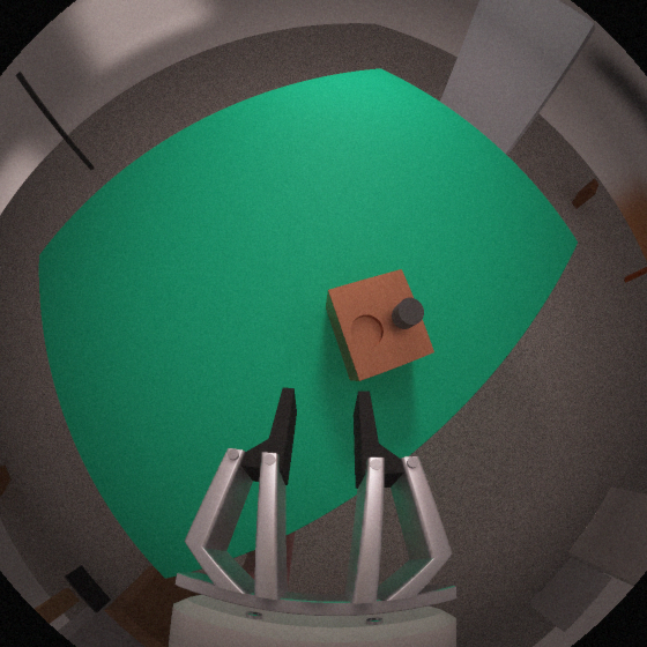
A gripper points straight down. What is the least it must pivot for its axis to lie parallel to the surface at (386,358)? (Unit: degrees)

90 degrees

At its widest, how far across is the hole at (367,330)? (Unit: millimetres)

33 mm

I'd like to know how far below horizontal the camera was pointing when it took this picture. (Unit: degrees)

77 degrees

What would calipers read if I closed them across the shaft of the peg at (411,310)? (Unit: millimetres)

26 mm

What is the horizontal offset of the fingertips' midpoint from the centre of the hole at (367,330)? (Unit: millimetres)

73 mm

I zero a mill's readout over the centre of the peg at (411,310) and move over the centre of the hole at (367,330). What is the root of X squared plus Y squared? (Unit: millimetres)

42 mm

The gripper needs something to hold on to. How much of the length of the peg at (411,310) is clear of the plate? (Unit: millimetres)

22 mm

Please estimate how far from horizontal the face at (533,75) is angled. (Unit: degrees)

90 degrees

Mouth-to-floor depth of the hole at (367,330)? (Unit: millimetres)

8 mm

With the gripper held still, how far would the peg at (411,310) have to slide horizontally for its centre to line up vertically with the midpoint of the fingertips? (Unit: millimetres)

111 mm

